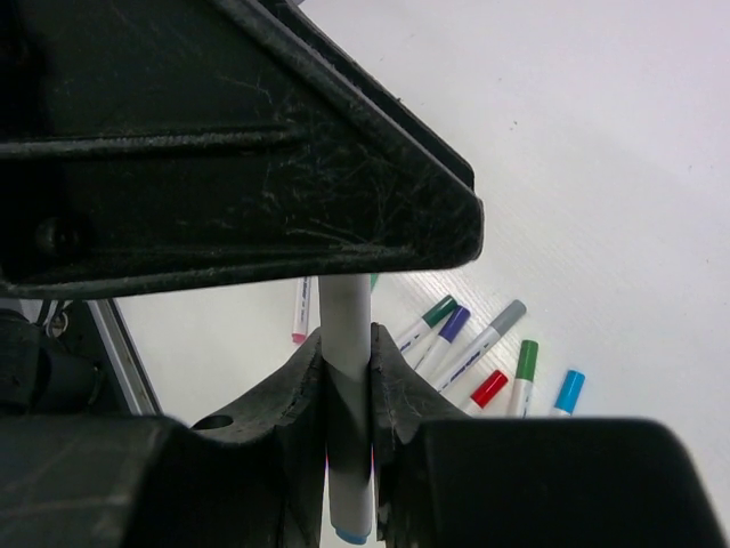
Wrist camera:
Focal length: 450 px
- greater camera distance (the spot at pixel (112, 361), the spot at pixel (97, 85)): the spot at pixel (112, 361)
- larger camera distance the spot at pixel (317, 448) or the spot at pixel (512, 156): the spot at pixel (512, 156)
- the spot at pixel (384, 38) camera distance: 50 cm
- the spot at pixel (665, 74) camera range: 38 cm
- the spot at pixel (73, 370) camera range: 42 cm
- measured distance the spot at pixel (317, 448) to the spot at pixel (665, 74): 45 cm
